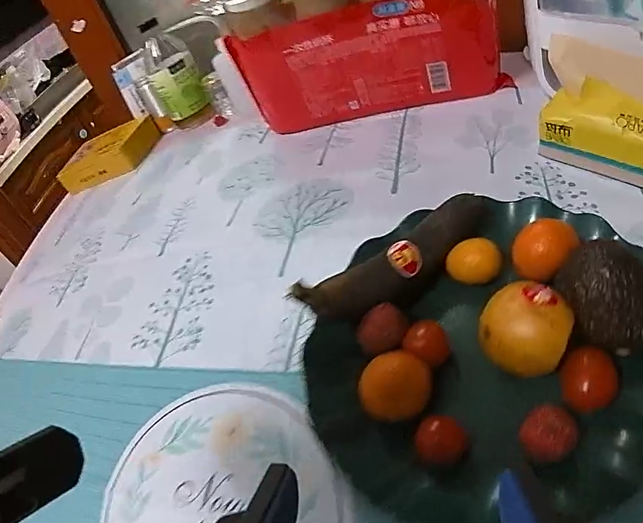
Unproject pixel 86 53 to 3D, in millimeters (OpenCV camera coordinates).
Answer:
(-453, -411, 719)

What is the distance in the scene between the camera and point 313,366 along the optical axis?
27.6cm

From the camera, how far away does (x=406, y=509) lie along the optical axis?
19.7cm

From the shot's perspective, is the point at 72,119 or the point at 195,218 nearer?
the point at 195,218

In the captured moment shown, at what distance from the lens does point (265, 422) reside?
288 mm

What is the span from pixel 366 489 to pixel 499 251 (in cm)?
18.9

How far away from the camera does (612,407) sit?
20.2cm

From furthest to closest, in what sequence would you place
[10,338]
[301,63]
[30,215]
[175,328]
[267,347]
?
[30,215] > [10,338] > [301,63] > [175,328] > [267,347]

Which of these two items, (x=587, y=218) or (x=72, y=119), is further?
(x=72, y=119)

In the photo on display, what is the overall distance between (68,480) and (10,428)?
40.9 cm

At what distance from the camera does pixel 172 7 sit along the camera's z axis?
0.660 m

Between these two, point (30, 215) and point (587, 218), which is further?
point (30, 215)

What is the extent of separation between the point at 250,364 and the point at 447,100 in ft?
1.196

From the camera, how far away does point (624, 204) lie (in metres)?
0.309

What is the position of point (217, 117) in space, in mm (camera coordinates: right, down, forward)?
(-160, -219, 652)

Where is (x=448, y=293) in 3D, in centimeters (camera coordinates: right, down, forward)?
(8.6, 2.1, 29.9)

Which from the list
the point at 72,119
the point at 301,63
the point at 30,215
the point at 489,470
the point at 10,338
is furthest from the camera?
the point at 72,119

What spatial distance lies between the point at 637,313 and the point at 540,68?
320mm

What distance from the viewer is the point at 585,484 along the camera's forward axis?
0.571 feet

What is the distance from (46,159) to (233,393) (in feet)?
4.990

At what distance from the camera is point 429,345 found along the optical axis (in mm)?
253

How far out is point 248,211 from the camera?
18.14 inches

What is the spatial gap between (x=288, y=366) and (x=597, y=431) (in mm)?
206
